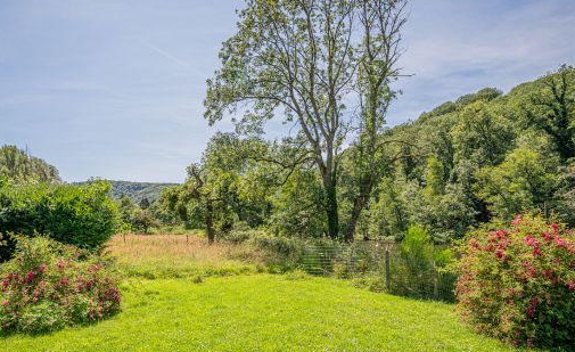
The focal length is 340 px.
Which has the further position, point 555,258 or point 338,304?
point 338,304

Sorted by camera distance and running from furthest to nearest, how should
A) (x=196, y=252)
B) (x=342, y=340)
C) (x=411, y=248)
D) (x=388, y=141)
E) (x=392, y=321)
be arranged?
(x=388, y=141)
(x=196, y=252)
(x=411, y=248)
(x=392, y=321)
(x=342, y=340)

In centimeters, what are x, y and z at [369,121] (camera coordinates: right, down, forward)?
(464, -307, 1965)

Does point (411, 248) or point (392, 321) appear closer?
point (392, 321)

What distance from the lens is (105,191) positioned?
13.7 m

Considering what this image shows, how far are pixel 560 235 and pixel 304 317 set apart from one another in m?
6.00

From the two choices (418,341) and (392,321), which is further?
(392,321)

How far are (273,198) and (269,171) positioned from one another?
216 centimetres

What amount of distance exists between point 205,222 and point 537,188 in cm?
2891

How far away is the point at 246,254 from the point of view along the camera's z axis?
17327mm

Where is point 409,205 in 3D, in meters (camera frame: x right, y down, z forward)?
(14.04, 3.53, 39.55)

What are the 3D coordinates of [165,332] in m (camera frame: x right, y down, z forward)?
(-2.41, 3.08, 6.36)

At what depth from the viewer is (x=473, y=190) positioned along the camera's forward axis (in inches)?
1402

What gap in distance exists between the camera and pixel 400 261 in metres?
12.4

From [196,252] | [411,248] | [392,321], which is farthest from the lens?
[196,252]

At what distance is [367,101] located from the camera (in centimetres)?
2020

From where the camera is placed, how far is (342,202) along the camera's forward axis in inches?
941

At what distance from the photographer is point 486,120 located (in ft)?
132

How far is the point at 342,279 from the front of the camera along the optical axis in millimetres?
14143

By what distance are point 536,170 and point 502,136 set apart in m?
10.2

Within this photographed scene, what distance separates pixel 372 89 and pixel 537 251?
13989mm

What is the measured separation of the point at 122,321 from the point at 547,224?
31.8 feet

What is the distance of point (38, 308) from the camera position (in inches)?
256
